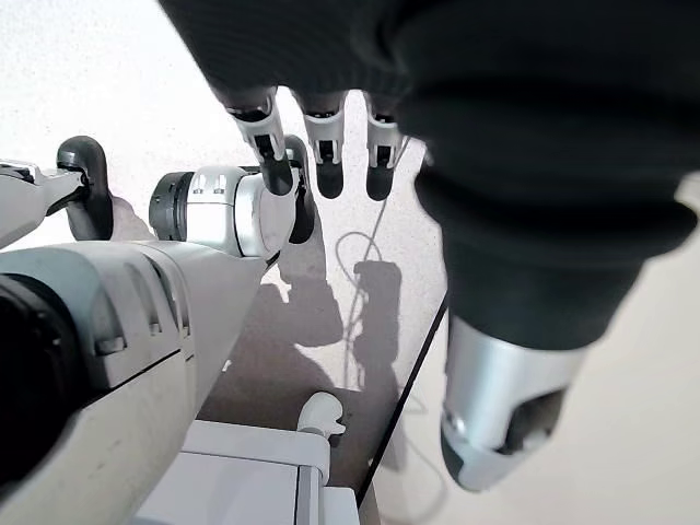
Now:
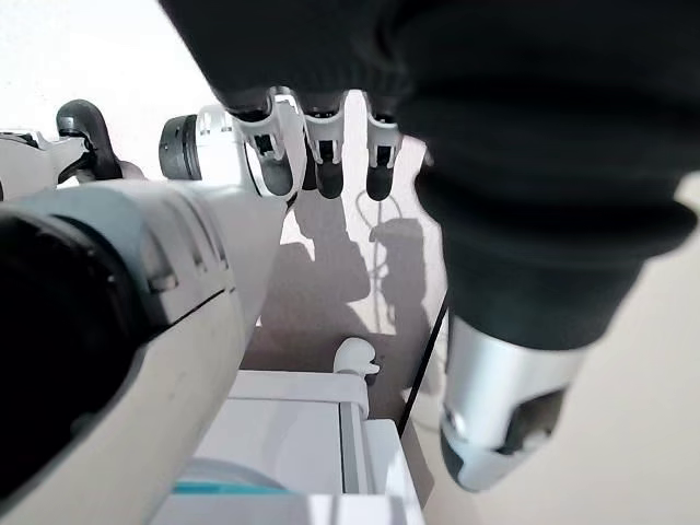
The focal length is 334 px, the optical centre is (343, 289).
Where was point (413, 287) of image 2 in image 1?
[386, 342]
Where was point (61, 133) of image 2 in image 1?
[60, 166]
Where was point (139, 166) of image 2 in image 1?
[131, 203]
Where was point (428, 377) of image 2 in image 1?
[393, 443]
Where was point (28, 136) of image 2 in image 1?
[26, 170]
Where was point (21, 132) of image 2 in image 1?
[19, 166]
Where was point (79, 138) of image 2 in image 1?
[76, 172]
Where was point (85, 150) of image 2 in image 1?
[80, 184]
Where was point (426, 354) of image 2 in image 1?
[394, 417]
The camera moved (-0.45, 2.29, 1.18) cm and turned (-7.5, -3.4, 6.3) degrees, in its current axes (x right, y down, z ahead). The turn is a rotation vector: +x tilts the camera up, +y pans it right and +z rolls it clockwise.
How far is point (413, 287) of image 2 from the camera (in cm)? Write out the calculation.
Same point in image 1: (386, 342)
Lens distortion: small
With the camera's turn undone = (386, 342) rotated by (7.5, 3.4, -6.3) degrees = (409, 292)
Parallax in y = 292 − 287 = 5 px, too small to triangulate
Depth by eye ≈ 75.9 cm
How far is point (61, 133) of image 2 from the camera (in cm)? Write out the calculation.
Same point in image 1: (60, 166)
Lens distortion: too large to triangulate
Depth by eye ≈ 53.4 cm
